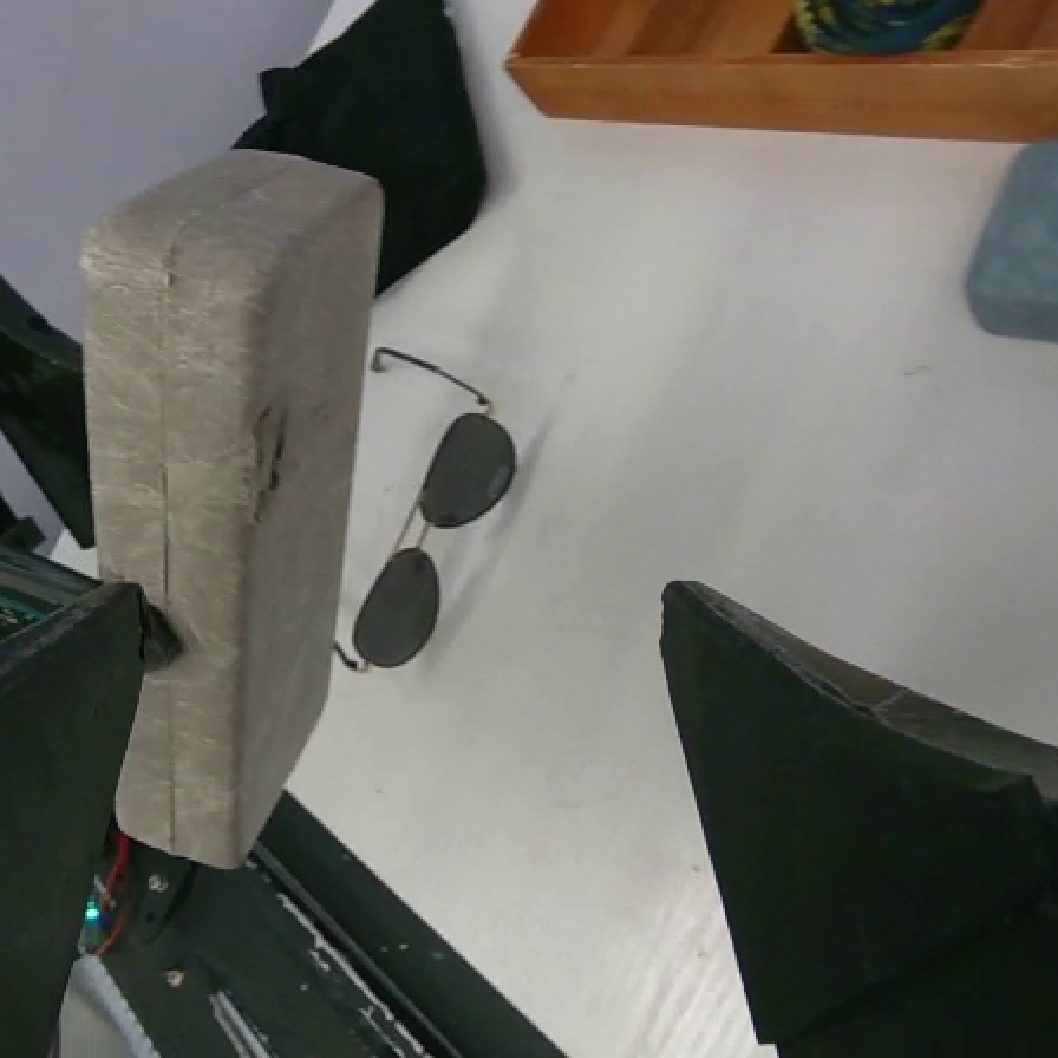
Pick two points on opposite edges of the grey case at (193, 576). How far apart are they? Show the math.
Actual size ≈ 15.8 cm
Edge pixels: (163, 849), (242, 152)
Size in pixels = sqrt((242 - 163)^2 + (849 - 152)^2) = 701 px
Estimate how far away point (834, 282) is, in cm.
40.2
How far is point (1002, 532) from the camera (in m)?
0.326
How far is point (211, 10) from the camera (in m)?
0.793
